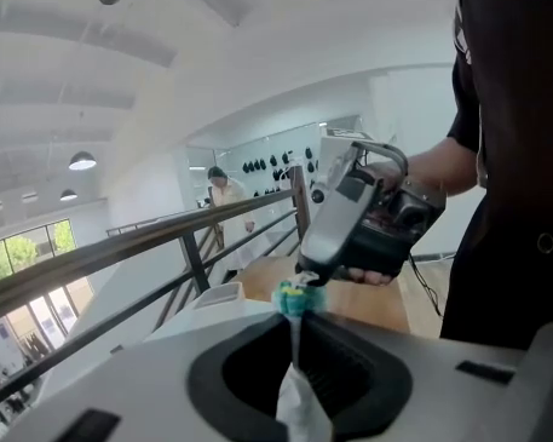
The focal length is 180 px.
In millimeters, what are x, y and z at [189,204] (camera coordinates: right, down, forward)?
(-1773, -341, 3536)

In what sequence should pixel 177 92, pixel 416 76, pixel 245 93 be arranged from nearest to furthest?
pixel 416 76
pixel 245 93
pixel 177 92

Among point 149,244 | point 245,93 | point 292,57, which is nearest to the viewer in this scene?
point 149,244

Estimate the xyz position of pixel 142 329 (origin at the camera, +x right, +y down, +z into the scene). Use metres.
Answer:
(-1.534, 1.220, 1.639)

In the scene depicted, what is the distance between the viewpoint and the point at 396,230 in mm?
155

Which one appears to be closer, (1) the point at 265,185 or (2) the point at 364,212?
(2) the point at 364,212

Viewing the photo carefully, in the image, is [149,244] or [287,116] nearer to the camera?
[149,244]

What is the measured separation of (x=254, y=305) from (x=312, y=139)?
13.241 ft

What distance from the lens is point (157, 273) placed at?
1.96 m

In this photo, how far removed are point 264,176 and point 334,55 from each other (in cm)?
310.7

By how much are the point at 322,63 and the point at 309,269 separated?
7.991ft

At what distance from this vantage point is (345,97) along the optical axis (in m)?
2.82

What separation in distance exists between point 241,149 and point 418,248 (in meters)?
4.32

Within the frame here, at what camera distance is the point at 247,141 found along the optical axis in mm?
4375

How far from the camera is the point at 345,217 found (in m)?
0.12

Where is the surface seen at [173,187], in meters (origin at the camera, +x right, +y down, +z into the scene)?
(-2.051, -0.668, 3.370)

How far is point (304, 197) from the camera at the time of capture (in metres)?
2.24

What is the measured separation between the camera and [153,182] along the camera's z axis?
3568 mm

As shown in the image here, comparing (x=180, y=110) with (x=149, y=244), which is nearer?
(x=149, y=244)

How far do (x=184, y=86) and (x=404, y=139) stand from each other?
3338mm

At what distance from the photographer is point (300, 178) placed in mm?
2188

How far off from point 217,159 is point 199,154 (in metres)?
0.52

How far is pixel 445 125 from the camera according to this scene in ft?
4.40
